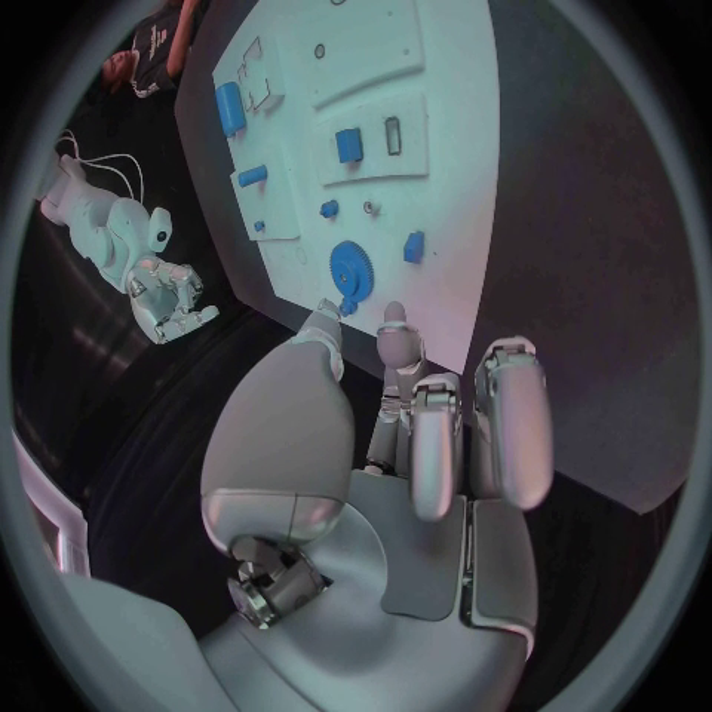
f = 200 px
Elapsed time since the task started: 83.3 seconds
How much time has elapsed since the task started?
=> 83.3 seconds
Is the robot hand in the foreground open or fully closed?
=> Open, with thumb and index finger apart
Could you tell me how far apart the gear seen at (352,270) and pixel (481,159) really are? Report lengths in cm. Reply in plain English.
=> The gear seen at (352,270) and pixel (481,159) sit about 15.1 cm from each other.
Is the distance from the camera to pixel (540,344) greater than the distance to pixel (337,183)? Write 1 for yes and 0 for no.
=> 0
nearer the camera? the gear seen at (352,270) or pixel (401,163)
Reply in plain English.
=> Out of the gear seen at (352,270) and pixel (401,163), closest to the camera is pixel (401,163).
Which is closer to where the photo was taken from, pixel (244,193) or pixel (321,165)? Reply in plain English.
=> Comparing pixel (244,193) with pixel (321,165), the nearer to the camera is pixel (321,165).
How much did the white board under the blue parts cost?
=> Can't tell from the photo
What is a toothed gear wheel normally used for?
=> Transmitting rotation between machine parts
